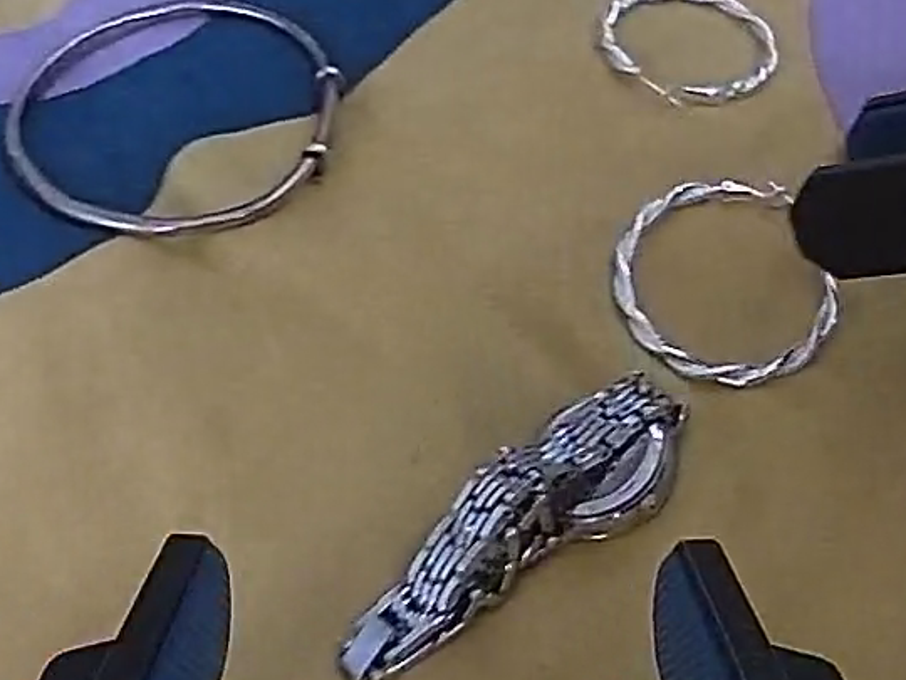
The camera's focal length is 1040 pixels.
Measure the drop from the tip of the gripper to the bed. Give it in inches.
0.7 inches
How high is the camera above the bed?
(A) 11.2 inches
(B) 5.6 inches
B
